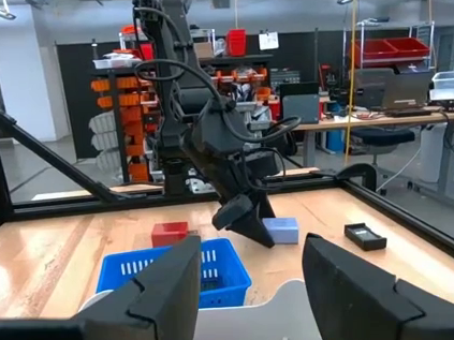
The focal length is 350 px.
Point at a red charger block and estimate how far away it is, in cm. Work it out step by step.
Location: (169, 232)
Endpoints: (151, 235), (186, 233)
Apparent span = √((186 - 151)² + (235 - 233)²) = 35 px
Physical span ≈ 5.4 cm
Distance from the camera = focal length · physical span / apparent span = 350 · 5.4 / 35 = 54.0 cm
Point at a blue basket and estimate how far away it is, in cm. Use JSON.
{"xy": [219, 295], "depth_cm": 32.7}
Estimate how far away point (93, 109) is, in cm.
404.7
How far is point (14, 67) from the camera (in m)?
4.476
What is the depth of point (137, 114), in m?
2.503
